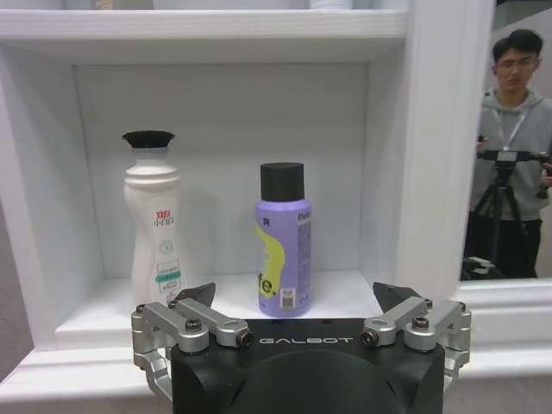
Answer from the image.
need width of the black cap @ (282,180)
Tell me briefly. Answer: About 0.033 m across.
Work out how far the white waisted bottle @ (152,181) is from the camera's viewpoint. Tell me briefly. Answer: 0.241 m or so.
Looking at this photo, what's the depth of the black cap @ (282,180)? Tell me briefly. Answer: About 0.263 m from the camera.
